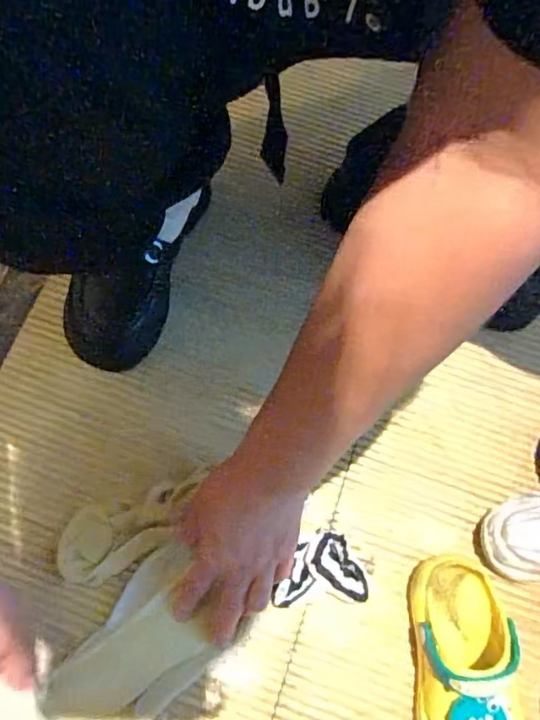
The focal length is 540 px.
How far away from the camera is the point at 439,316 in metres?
0.268

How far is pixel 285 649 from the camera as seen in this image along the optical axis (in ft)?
1.433

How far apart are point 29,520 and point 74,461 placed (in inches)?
2.62

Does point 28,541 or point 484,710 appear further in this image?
point 28,541

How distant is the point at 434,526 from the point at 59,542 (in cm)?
34.1

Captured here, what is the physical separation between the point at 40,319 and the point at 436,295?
16.64 inches

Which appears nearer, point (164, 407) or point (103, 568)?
point (103, 568)

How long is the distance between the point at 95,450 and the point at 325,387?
0.280 metres

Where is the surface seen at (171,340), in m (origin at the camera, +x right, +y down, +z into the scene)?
(-0.101, -0.018, 0.552)

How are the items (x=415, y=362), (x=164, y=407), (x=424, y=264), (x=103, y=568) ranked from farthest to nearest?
(x=164, y=407) > (x=103, y=568) > (x=415, y=362) > (x=424, y=264)

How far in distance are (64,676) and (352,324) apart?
35.7 cm

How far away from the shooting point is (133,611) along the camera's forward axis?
0.430m

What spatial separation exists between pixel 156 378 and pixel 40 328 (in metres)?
0.132

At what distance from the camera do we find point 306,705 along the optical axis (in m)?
0.419

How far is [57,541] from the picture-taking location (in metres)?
0.445

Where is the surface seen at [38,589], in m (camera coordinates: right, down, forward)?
(-0.197, 0.194, 0.421)

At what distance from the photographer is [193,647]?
42.3 centimetres

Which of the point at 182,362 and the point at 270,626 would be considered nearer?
the point at 270,626

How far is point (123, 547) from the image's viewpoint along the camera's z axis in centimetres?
44.9

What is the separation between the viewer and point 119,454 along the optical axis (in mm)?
495

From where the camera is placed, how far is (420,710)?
41.6cm

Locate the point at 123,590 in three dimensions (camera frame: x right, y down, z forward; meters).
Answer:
(-0.127, 0.199, 0.436)

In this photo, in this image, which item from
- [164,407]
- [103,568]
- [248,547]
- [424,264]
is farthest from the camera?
[164,407]
